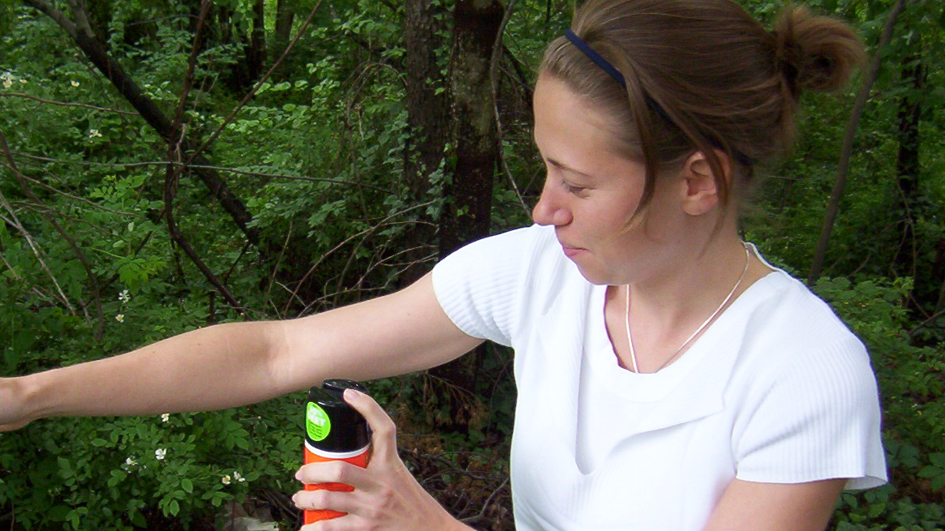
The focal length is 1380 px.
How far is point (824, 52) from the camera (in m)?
1.181
